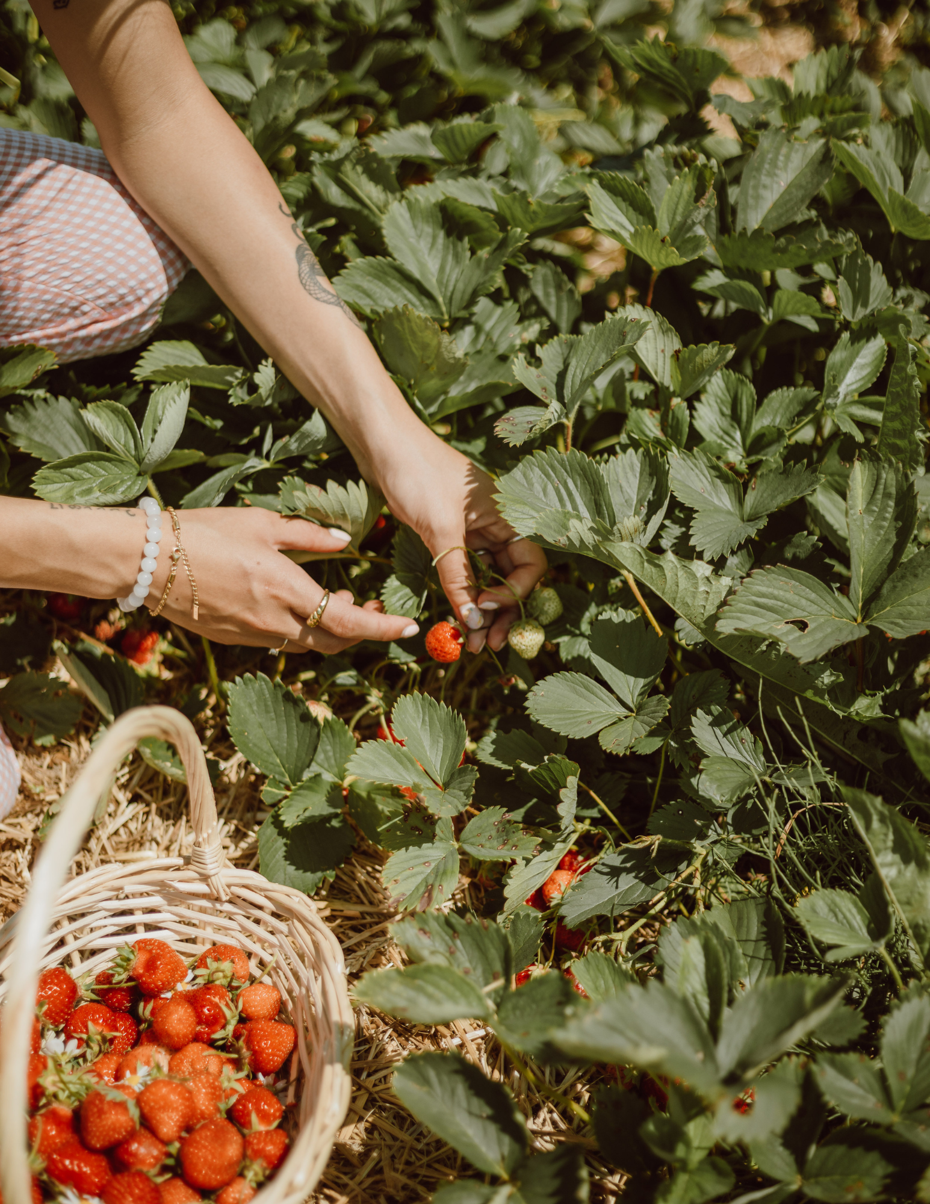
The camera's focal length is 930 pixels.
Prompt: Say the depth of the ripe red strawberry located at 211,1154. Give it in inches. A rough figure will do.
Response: 18

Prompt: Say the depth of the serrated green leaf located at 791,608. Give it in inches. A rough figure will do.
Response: 19

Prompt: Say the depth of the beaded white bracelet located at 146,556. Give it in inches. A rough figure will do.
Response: 22

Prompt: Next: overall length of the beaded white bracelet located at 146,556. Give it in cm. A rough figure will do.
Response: 7

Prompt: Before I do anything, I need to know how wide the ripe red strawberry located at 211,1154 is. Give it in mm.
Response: 35

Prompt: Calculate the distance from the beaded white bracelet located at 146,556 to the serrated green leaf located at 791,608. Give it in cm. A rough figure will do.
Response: 36

